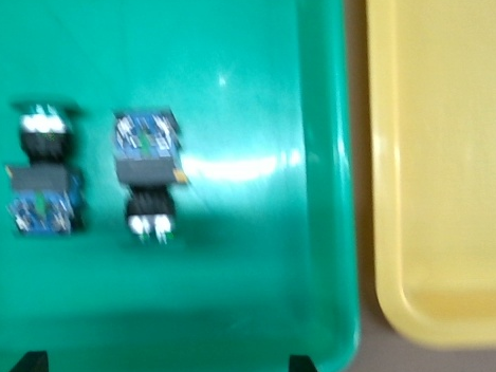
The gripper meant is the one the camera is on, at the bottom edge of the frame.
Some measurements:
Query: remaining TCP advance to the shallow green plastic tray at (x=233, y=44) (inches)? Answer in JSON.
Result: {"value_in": 4}
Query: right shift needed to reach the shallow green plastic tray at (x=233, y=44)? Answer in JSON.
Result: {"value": true}
